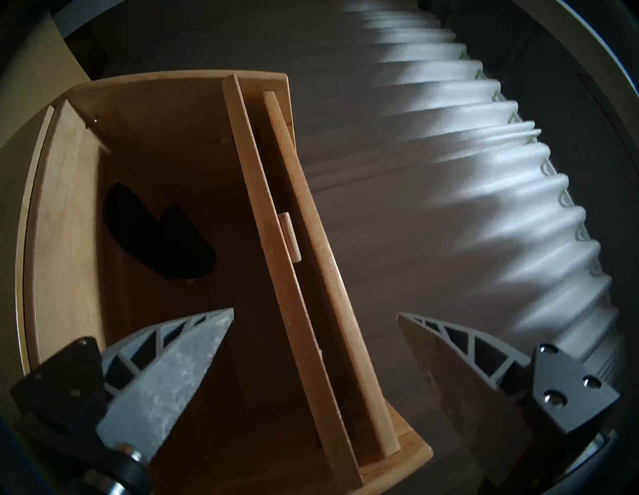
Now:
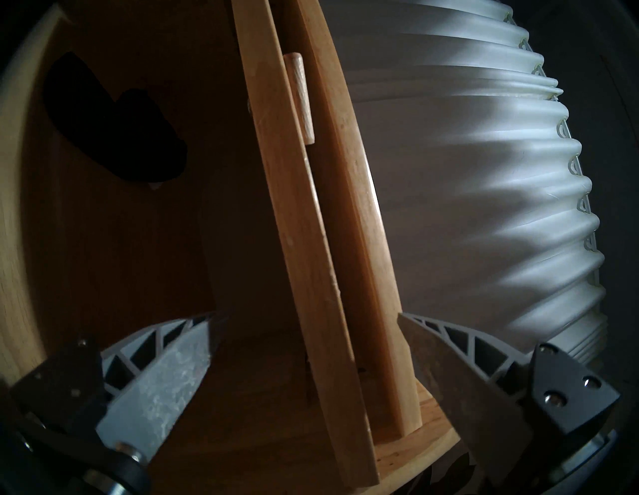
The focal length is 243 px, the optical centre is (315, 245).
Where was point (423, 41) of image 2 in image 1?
[401, 119]
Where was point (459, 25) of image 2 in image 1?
[433, 95]
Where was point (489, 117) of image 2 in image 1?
[472, 175]
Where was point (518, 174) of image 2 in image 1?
[510, 221]
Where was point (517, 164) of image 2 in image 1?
[506, 212]
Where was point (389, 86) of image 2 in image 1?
[376, 165]
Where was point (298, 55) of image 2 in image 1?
[286, 213]
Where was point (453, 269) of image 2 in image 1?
[464, 323]
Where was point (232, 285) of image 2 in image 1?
[250, 358]
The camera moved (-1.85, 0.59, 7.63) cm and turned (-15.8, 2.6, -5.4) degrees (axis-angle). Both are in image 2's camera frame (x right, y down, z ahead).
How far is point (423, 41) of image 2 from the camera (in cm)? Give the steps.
Same point in image 1: (401, 119)
Lens distortion: too large to triangulate
Depth by eye: about 103.2 cm
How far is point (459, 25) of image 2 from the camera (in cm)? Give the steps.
Same point in image 1: (433, 95)
Lens distortion: too large to triangulate
Depth by eye: about 107.1 cm
